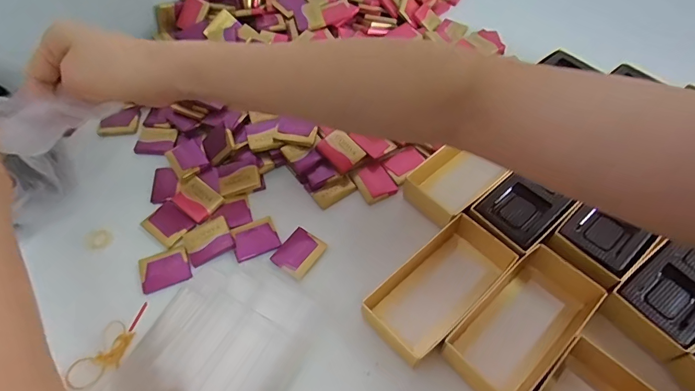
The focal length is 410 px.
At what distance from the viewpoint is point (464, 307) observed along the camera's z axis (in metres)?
0.320

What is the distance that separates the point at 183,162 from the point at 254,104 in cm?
12.4

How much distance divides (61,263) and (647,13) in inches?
43.27

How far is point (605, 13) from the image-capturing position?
890mm

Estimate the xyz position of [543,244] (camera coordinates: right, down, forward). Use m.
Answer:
(0.154, 0.039, 0.323)

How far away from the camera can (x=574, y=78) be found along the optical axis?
0.253 m

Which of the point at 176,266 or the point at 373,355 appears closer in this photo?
the point at 373,355

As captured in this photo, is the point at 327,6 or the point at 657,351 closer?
the point at 657,351

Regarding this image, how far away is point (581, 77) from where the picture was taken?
0.251 metres

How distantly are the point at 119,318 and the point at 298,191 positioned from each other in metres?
0.181

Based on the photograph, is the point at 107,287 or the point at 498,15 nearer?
the point at 107,287

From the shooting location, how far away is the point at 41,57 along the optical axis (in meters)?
0.291

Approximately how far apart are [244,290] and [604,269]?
276mm

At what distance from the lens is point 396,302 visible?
12.68 inches

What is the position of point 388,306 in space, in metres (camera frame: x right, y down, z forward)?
(0.032, 0.087, 0.321)

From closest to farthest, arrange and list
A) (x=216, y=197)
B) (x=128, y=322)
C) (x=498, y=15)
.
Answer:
1. (x=128, y=322)
2. (x=216, y=197)
3. (x=498, y=15)

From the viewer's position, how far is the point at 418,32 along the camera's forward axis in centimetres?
48.9

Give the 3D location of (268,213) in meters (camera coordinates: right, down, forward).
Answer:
(-0.072, 0.016, 0.368)

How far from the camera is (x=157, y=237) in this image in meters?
0.354

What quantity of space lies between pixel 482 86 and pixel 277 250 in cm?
20.5

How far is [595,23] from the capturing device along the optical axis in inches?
36.60

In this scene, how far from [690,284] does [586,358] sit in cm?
9.5

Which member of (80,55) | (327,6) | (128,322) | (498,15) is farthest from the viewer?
(498,15)
